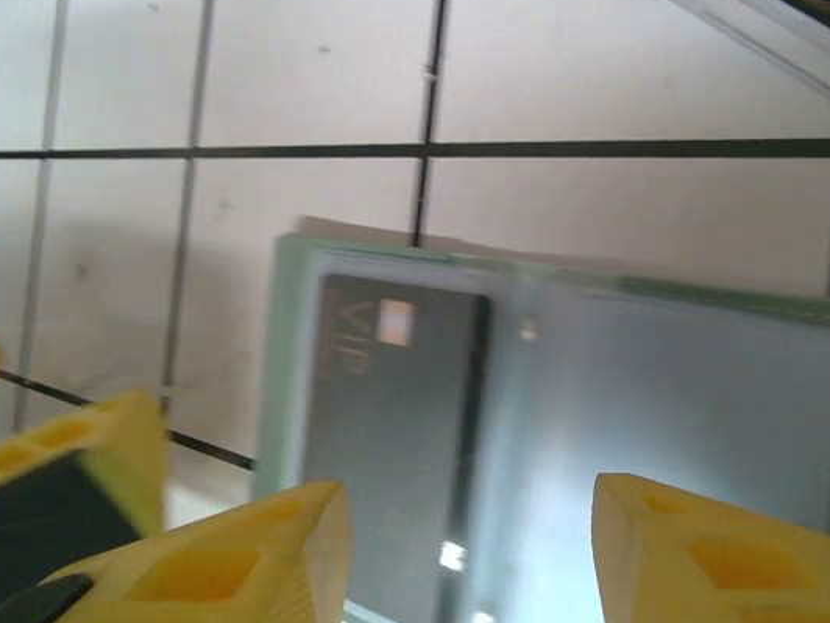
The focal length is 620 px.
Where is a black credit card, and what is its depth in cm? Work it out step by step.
Pixel: (401, 347)
Edges: (375, 611), (407, 284)
Apparent span = √((407 − 375)² + (611 − 284)²) = 329 px
True span ≈ 8.8 cm
Depth = focal length × true span ÷ apparent span = 620 × 8.8 ÷ 329 = 16.6 cm
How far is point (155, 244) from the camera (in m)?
0.226
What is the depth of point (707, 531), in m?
0.071
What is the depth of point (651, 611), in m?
0.067
